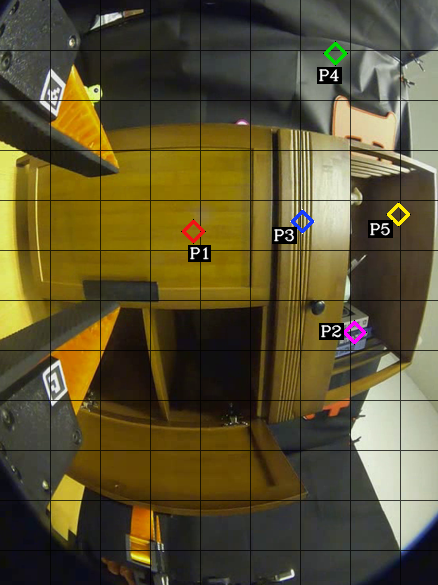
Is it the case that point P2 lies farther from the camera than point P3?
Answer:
Yes
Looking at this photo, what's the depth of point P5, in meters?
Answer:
0.522 m
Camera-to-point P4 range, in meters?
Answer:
0.384 m
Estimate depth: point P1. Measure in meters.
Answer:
0.335 m
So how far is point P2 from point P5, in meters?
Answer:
0.367 m
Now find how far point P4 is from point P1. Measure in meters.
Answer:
0.684 m
